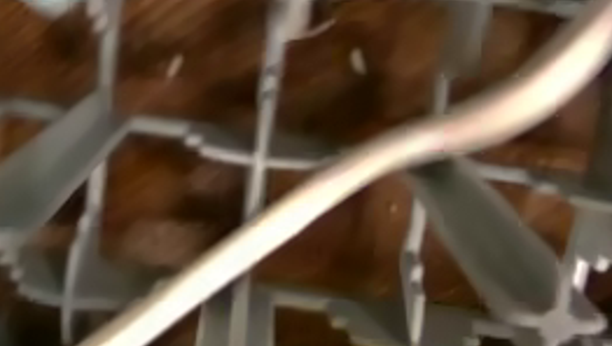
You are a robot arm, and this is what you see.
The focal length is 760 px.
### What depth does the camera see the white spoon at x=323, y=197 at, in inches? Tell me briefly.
Depth: 6.2 inches.

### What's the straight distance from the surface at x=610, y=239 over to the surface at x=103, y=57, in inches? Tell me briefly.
I get 4.6 inches.

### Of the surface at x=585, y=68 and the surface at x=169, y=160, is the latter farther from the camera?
Yes.

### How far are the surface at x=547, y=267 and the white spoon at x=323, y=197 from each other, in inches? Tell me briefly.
About 2.3 inches apart.

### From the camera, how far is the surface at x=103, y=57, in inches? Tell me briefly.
The depth is 6.8 inches.

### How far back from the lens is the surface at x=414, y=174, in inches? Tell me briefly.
About 6.1 inches.

